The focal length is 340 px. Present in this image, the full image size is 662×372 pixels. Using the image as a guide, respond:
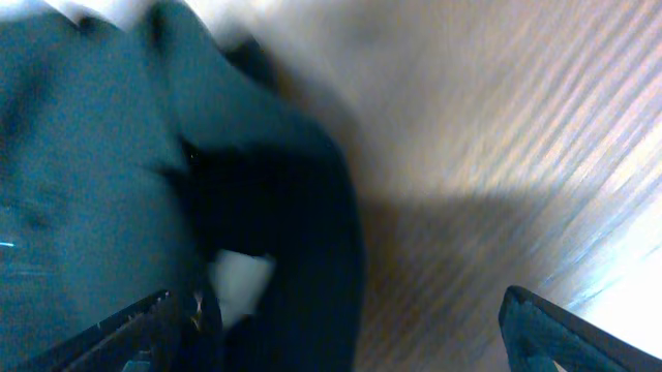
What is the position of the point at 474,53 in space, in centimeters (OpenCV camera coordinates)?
(4.7, -4.5, 11.2)

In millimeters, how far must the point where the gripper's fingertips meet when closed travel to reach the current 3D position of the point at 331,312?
19

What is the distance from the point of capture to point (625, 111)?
3.66 inches

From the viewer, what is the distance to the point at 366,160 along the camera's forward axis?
125 mm

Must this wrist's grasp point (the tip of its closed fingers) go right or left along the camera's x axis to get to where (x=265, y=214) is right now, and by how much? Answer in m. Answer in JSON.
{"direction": "left", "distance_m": 0.024}

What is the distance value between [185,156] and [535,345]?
11.8 centimetres

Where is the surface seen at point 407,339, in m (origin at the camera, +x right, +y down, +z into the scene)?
(0.025, 0.052, 0.113)

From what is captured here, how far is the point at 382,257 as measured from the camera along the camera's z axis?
0.119m

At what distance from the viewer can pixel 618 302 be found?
9.0 cm

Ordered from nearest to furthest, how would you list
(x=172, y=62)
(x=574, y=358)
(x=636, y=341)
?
(x=574, y=358) → (x=636, y=341) → (x=172, y=62)

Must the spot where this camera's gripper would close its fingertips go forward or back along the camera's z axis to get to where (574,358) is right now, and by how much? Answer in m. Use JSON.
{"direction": "back", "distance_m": 0.030}

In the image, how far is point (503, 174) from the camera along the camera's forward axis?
105 mm

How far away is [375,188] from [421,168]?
0.018m

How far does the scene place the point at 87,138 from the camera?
0.406 ft

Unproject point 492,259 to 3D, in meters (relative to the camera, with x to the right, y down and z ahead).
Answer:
(0.049, 0.023, 0.104)

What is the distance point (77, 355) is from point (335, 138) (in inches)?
3.88

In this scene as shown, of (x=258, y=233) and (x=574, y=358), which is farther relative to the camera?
(x=258, y=233)

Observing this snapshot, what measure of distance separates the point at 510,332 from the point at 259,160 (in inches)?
3.66

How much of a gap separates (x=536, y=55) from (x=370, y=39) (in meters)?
0.057

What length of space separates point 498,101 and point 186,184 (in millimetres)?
110

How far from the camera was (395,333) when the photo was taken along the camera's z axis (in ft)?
0.378

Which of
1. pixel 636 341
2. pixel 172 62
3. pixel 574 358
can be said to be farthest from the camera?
pixel 172 62

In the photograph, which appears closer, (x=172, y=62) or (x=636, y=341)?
(x=636, y=341)

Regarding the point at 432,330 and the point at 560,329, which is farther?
the point at 432,330

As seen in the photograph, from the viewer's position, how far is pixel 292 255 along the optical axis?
0.393 ft

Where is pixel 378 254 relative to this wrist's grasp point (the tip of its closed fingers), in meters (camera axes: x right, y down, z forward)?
(0.017, -0.009, 0.025)

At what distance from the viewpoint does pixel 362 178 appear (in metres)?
0.125
